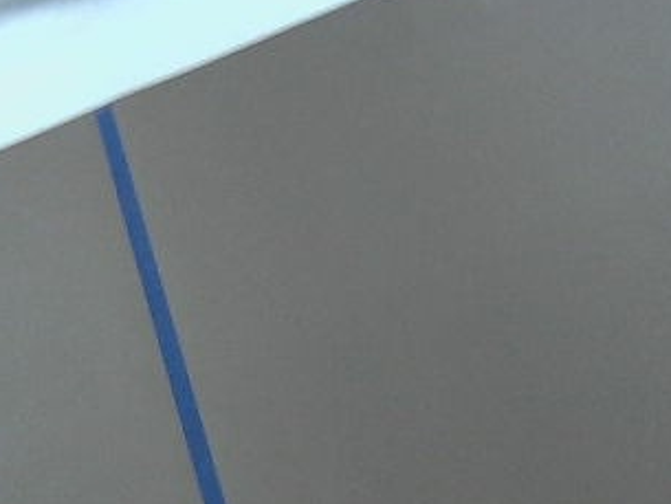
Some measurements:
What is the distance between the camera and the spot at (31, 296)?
20.7 in
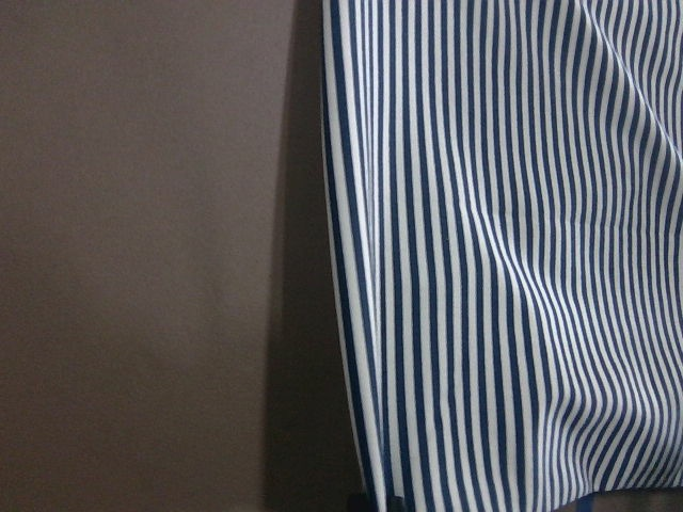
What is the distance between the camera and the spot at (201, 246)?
6.2 in
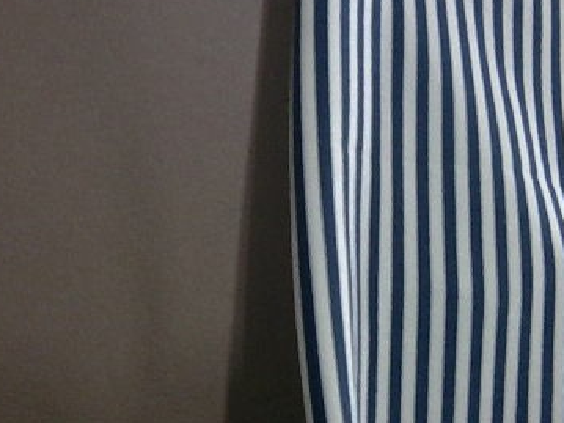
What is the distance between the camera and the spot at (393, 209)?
6.9 in
